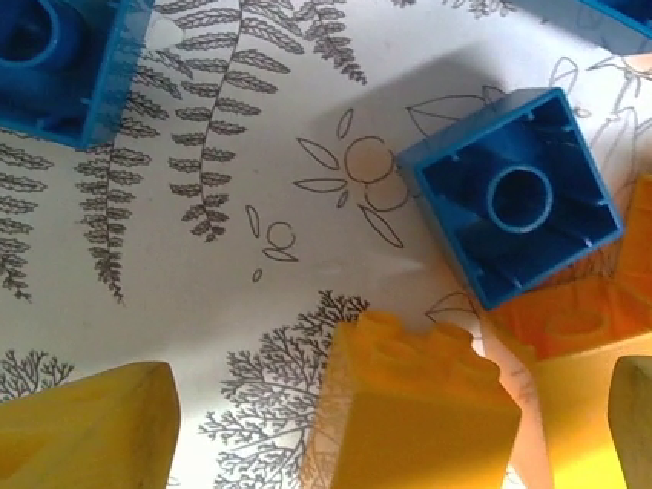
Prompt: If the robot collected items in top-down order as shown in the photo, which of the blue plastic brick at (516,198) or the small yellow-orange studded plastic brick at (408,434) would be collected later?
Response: the small yellow-orange studded plastic brick

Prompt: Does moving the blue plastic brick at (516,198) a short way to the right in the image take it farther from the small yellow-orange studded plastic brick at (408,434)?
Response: yes

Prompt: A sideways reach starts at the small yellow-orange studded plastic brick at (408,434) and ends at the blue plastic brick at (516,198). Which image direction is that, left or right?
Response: right

